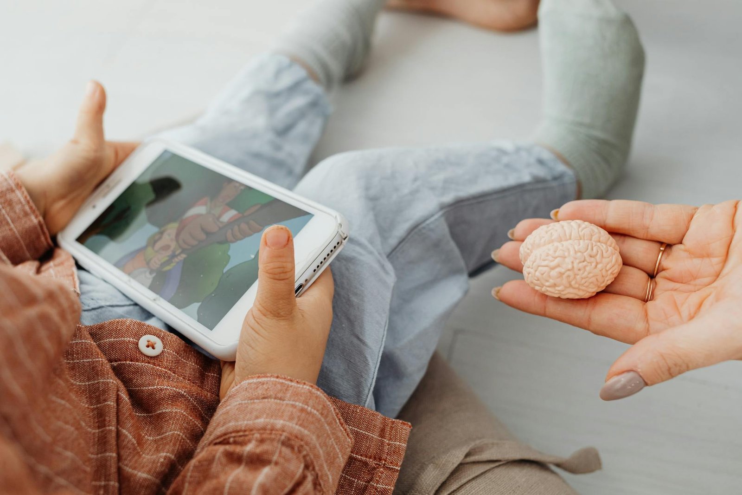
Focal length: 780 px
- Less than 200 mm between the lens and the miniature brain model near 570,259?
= No
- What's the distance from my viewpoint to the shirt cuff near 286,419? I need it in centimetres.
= 34.0
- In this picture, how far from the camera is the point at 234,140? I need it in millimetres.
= 518
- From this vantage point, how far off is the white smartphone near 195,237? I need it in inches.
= 17.1
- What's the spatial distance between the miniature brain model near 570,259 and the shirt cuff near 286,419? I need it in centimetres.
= 17.0
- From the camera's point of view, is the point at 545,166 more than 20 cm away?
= Yes
